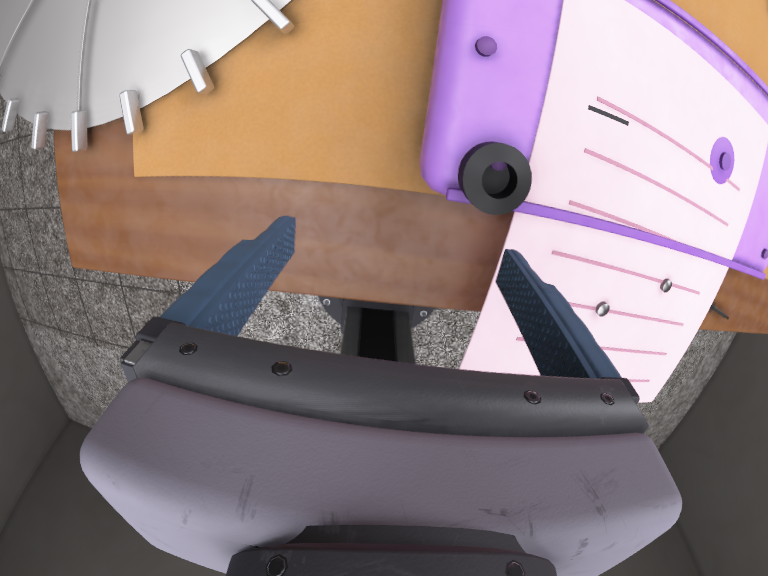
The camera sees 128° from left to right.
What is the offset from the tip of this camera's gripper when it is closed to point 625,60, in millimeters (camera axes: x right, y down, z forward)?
(250, -221, 39)

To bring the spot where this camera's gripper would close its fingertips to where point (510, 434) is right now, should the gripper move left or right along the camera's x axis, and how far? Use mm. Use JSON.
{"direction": "right", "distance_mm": 17}

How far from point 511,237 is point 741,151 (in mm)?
420

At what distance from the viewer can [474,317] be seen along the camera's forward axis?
4.529 feet

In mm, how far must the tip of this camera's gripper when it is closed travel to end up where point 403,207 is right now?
220

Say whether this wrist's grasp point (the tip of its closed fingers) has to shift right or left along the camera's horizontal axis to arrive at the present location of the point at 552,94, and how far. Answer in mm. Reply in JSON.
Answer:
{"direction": "right", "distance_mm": 157}

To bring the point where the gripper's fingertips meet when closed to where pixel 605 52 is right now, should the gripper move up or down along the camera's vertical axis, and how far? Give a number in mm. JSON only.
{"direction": "up", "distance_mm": 222}

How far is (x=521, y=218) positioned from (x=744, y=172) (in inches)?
16.31

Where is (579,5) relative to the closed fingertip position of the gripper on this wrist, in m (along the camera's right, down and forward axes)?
(0.189, -0.263, 0.016)

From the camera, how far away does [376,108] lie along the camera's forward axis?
353 millimetres

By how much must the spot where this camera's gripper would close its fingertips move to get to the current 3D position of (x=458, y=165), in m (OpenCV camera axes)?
(0.063, -0.096, 0.107)

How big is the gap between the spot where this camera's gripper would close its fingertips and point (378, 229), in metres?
0.225

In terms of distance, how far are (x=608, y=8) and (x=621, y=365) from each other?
0.493m

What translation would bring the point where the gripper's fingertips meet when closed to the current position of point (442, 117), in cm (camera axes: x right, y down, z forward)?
(4.7, -14.0, 9.2)

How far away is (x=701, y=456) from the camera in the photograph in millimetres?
1596

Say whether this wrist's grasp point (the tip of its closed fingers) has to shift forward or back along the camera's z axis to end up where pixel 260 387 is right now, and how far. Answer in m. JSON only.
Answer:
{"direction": "back", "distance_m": 0.141}

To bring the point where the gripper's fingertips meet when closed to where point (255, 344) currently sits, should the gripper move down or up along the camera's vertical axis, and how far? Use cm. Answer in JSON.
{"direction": "down", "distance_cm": 3.7}

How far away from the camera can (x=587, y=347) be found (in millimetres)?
114

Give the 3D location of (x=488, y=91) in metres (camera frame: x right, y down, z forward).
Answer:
(0.099, -0.186, 0.279)

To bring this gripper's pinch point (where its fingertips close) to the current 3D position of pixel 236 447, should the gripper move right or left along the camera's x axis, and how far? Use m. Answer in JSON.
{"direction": "left", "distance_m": 0.035}
